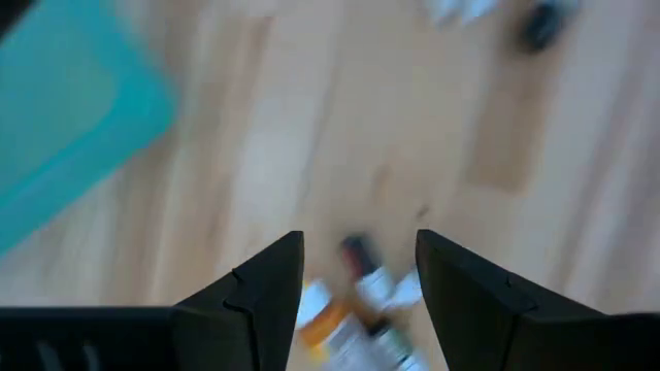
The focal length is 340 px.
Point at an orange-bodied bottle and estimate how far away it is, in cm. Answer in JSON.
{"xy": [333, 335], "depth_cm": 19.0}
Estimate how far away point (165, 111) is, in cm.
20.3
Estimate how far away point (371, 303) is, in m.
0.22
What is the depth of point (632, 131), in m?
0.19
